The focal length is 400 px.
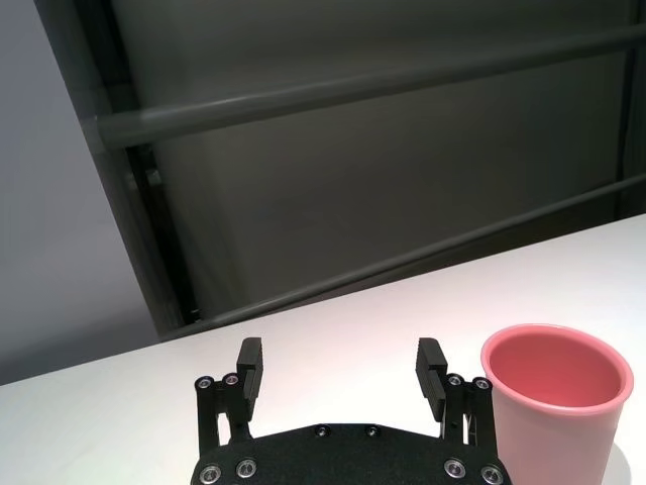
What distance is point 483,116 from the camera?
1015mm

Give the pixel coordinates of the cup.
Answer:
(556, 403)

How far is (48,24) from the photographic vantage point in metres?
0.396

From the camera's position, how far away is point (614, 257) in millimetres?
447

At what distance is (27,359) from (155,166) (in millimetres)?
449

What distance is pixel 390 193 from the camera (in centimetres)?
97.0

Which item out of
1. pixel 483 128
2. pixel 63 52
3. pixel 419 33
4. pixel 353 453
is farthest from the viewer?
pixel 483 128

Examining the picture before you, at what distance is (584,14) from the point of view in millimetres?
1058

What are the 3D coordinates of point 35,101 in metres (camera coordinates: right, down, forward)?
(-0.278, -0.137, 0.384)

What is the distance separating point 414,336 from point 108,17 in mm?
786

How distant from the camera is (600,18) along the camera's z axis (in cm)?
108.1

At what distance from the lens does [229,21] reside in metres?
0.744

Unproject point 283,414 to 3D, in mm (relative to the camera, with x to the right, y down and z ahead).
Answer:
(-28, 134, 307)

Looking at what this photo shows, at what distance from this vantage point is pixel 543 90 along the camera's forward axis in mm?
1066

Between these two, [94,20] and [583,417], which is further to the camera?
[94,20]

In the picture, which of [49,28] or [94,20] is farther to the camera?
[94,20]

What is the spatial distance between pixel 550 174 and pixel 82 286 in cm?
121.6

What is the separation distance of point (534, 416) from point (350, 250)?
799 millimetres
